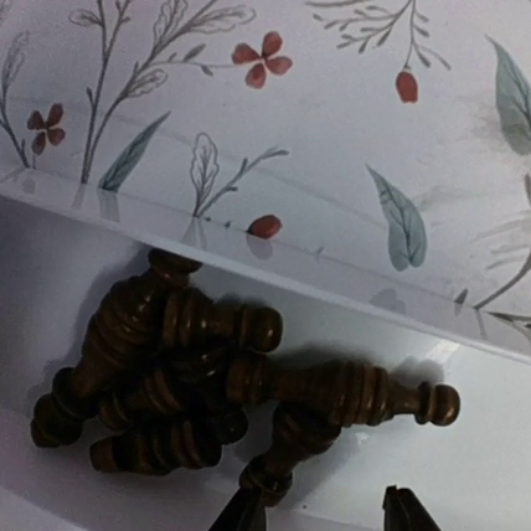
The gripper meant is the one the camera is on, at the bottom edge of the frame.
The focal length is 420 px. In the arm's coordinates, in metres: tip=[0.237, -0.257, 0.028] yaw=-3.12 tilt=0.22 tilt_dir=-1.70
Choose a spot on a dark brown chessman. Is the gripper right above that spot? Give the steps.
Dark brown chessman: pixel (122, 335)
Going straight down, the gripper lands at: (323, 457)
Error right in the image ≈ -0.046 m
Error up in the image ≈ 0.042 m
Image right, in the arm's axes = (cos(yaw), sin(yaw)) = (cos(-3.12), sin(-3.12)) = (-1.000, -0.022)
Image up, in the arm's axes = (-sin(yaw), cos(yaw)) = (0.022, -1.000)
Move = error right * image right + error up * image up = -0.046 * (-1.000, -0.022) + 0.042 * (0.022, -1.000) = (0.047, -0.041) m
New position = tip + move = (0.237, -0.257) + (0.047, -0.041) = (0.284, -0.298) m
Distance to move = sqrt(0.047^2 + (-0.041)^2) = 0.062 m
Lined up (within 0.02 m)? 0.062 >= 0.02, so no
